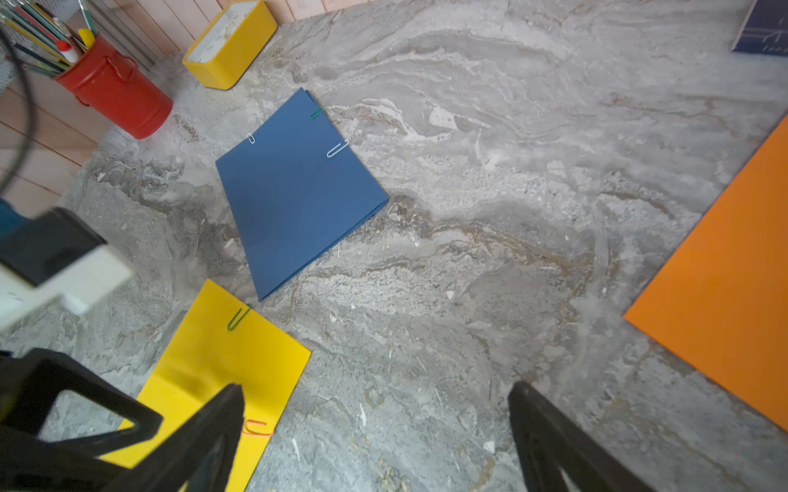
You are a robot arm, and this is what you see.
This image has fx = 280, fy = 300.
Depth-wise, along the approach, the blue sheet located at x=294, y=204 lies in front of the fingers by 22 centimetres.
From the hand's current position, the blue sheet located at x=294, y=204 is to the left.
